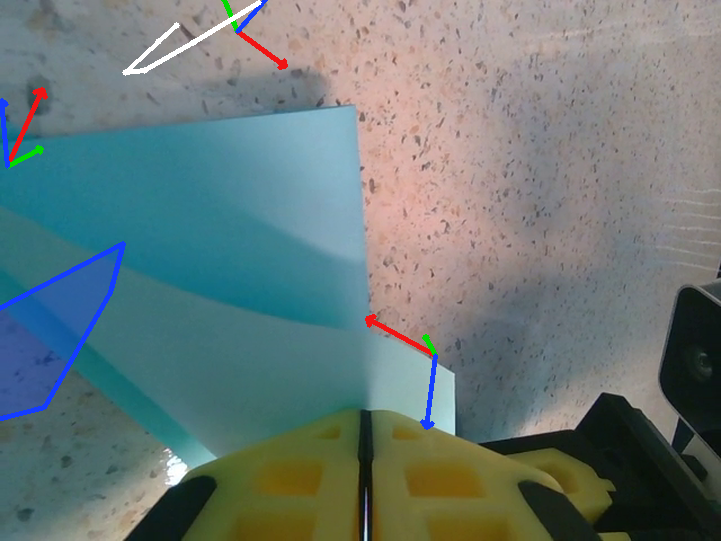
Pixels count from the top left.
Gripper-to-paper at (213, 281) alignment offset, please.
3.0 cm left and 3.1 cm up in the end effector's frame.
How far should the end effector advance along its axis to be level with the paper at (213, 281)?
The paper at (213, 281) is 0.8 cm ahead.
